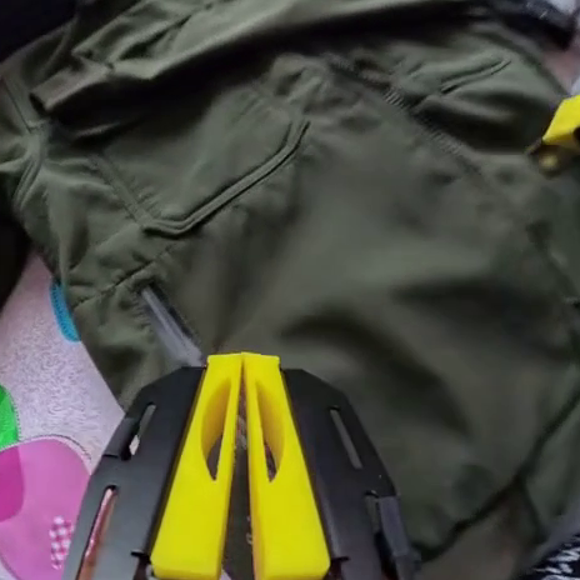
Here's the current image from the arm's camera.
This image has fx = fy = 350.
Could you estimate how far the spot at (x=371, y=103) is from the camera? Reply in plain English.
Relative to the camera, the spot at (x=371, y=103) sits at a depth of 29.5 centimeters.

Along the viewing direction, how far away is the spot at (x=434, y=179)? Reply in plain English.
The camera's distance to the spot at (x=434, y=179) comes out to 25.8 centimeters.

Compare the depth of the spot at (x=113, y=351) and the spot at (x=161, y=79); which is closer to the camera? Reply in plain English.
Checking the spot at (x=113, y=351) against the spot at (x=161, y=79), the one with less depth is the spot at (x=113, y=351).

